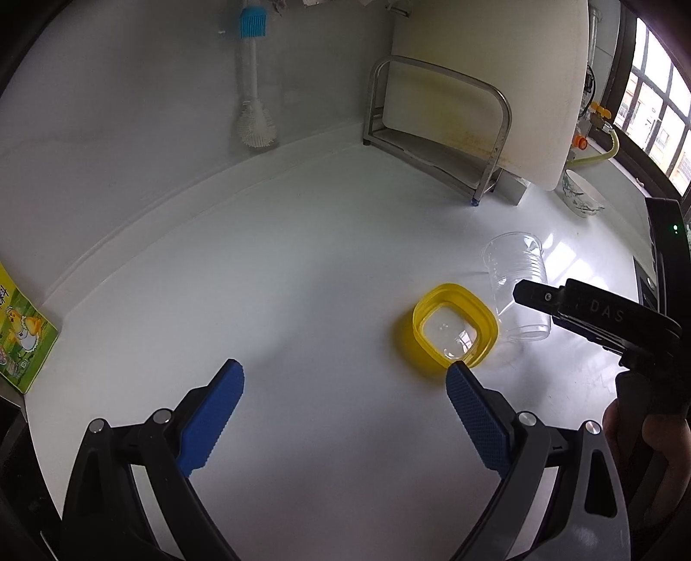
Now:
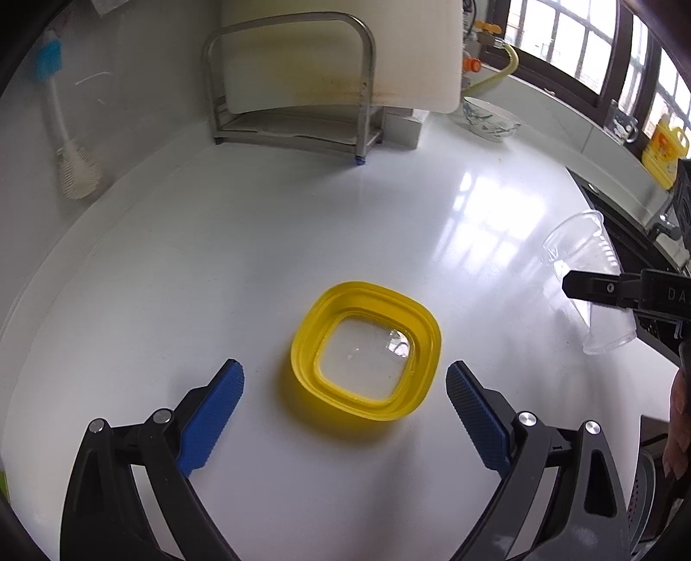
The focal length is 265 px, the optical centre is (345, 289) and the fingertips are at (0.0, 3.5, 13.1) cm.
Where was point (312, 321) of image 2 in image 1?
[427, 299]
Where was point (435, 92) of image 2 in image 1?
[541, 172]
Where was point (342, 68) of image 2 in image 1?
[482, 129]
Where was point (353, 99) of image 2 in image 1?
[484, 156]
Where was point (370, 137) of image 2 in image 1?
[487, 187]
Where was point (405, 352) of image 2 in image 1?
[472, 340]
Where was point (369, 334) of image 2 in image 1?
[454, 321]
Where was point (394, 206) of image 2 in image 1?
[491, 245]
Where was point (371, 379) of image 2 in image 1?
[448, 348]
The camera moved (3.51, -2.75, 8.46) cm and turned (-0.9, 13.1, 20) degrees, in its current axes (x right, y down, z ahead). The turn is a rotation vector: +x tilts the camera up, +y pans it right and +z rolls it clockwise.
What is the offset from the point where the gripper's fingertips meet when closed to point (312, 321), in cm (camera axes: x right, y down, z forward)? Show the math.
In image 1: (427, 299)
Lens distortion: too large to triangulate
Depth by eye ≈ 14.0 cm
Right of the camera = (x - centre x) × depth / focal length = (312 - 345) × 14.0 / 265 = -1.7 cm
Down from the camera = (y - centre y) × depth / focal length = (321 - 289) × 14.0 / 265 = 1.7 cm
Offset = (right, down, depth) - fingertips = (-1.7, 1.7, 14.0) - (0.0, 3.5, 13.1) = (-1.7, -1.8, 0.9) cm
Between the fingers? maybe
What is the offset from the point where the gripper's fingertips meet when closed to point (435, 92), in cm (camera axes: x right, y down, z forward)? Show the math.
In image 1: (541, 172)
Lens distortion: too large to triangulate
Depth by eye ≈ 18.4 cm
Right of the camera ≈ 8.2 cm
Down from the camera ≈ -18.2 cm
Offset = (right, down, depth) - fingertips = (8.2, -18.2, 18.4) - (0.0, 3.5, 13.1) = (8.2, -21.7, 5.3) cm
Between the fingers? no
